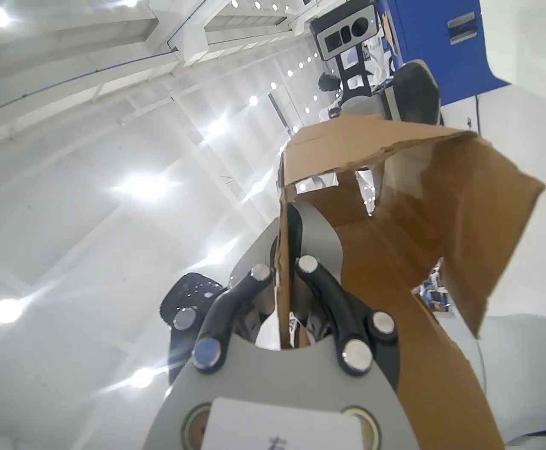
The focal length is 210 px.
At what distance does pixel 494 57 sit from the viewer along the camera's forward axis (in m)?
0.391

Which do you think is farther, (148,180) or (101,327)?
(148,180)

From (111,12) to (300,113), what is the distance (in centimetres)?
533.4

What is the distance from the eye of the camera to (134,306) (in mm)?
3223

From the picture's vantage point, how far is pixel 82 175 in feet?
9.730

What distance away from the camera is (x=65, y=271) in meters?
2.706

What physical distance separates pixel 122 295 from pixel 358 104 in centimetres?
419.7

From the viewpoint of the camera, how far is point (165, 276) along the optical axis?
11.821 ft

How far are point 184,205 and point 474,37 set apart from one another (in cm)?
425.7

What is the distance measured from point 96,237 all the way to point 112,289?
2.851 feet

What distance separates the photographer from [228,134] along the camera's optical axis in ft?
16.543

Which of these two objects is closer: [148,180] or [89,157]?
[89,157]

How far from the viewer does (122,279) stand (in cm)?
317.4

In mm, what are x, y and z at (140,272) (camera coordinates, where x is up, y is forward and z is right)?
(-1042, 3362, -2358)

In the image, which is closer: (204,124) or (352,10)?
(352,10)

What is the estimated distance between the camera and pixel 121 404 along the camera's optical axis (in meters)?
2.814

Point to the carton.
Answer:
(448,213)

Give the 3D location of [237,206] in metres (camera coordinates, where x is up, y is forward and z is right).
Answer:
(0.157, 4.841, -0.935)
